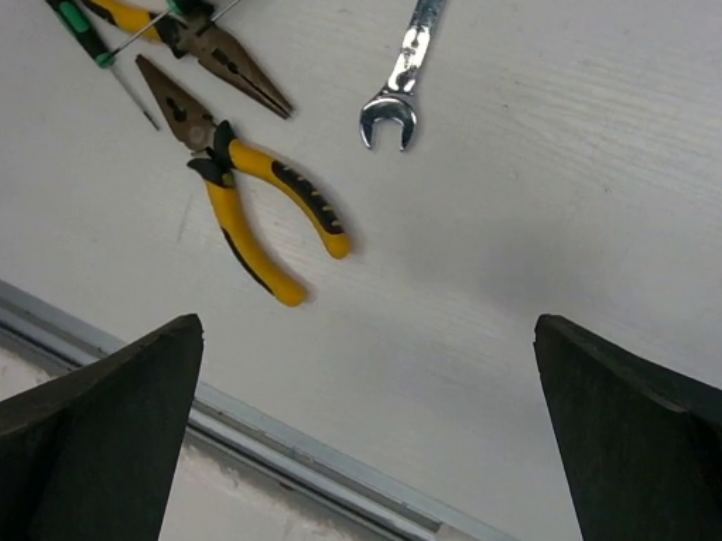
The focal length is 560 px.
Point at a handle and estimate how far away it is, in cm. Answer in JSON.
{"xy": [245, 246], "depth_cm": 29.1}
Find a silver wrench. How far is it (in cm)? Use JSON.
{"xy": [392, 105], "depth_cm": 27.1}
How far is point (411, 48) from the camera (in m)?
0.267
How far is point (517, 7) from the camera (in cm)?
25.3
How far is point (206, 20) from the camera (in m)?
0.286
